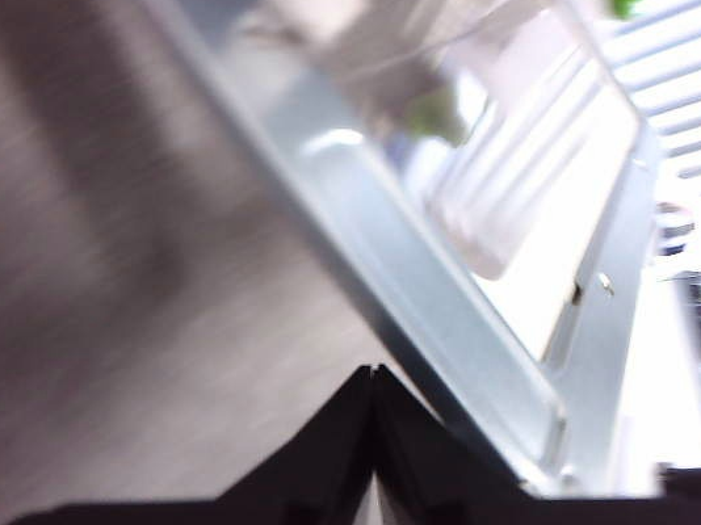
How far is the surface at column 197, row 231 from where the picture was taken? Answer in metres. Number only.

0.176

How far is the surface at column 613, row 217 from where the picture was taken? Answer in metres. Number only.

0.242

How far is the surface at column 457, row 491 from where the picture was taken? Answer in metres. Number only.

0.079

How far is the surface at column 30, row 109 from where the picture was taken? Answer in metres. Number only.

0.143

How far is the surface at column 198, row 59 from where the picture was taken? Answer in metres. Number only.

0.107

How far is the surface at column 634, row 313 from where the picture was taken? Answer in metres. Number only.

0.203

